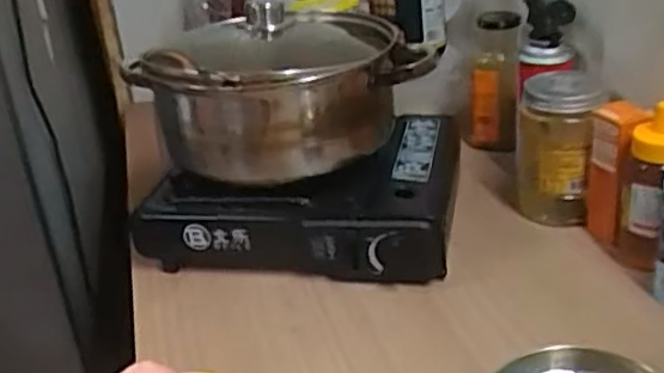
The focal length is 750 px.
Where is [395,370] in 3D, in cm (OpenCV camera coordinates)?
(5.6, 16.1, 65.8)

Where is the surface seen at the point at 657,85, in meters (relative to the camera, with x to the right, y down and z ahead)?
(0.356, -0.111, 0.813)

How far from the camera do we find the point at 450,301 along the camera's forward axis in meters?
0.727

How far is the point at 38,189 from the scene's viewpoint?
117.6cm

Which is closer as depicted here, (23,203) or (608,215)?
(608,215)

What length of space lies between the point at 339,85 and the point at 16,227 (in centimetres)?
72.5

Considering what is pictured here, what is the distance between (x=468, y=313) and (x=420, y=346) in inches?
2.48

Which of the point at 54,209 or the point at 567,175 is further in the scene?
the point at 54,209

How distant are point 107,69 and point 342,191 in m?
0.777

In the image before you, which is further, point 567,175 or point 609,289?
point 567,175

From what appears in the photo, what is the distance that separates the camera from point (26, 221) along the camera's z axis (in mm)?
1193

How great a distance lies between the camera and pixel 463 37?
1.090 metres

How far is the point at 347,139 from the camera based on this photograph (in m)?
0.738

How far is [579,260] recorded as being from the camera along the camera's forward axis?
76.9 centimetres

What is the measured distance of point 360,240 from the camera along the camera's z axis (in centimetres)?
73.7

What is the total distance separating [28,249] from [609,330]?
3.007 feet

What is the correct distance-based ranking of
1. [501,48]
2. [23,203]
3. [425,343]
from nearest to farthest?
[425,343] → [501,48] → [23,203]

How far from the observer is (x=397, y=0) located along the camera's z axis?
1003mm

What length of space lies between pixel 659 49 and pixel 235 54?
44.7 cm

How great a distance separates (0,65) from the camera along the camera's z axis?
1.056 meters

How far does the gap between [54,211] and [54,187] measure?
41 mm

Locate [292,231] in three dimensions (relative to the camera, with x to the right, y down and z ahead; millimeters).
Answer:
(-40, 45, 756)

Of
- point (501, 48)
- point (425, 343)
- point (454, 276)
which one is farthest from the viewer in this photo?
point (501, 48)
